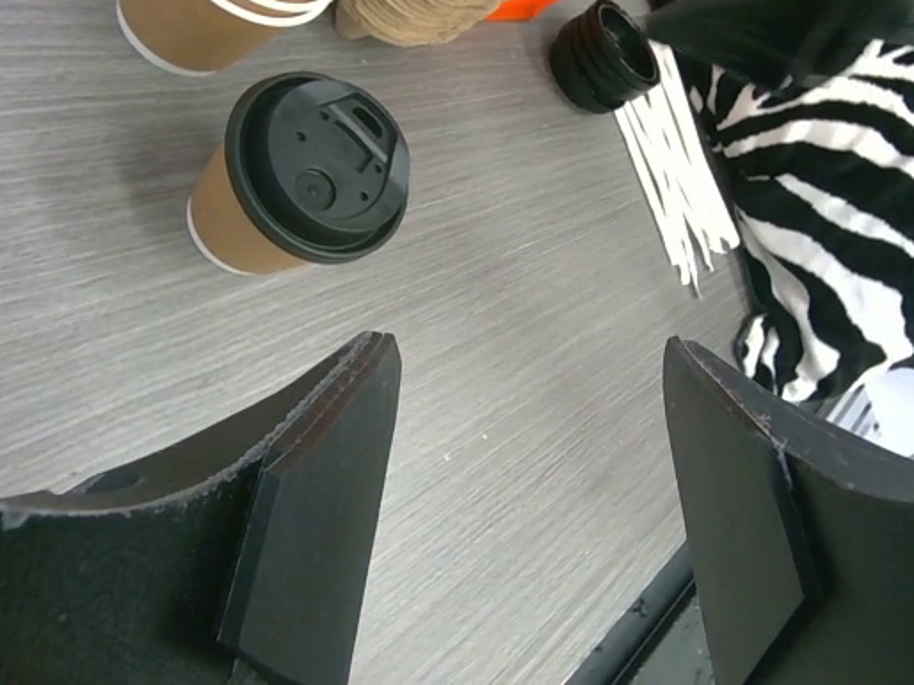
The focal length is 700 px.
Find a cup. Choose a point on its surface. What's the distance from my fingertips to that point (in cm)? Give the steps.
Where the fingertips would meet: pixel (528, 347), depth ~ 14.9 cm
Cup: pixel (303, 185), depth ~ 29.7 cm
Forward = object depth - fingertip depth = 29.7 - 14.9 = 14.8 cm
Right of the fingertips ~ -9.9 cm
Down from the fingertips ~ -5.1 cm
Straight-line distance = sqrt(forward**2 + right**2 + down**2) = sqrt(14.8**2 + (-9.9)**2 + (-5.1)**2) = 18.5 cm
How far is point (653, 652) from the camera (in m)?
0.53
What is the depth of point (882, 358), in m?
0.74
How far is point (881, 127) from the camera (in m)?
0.69
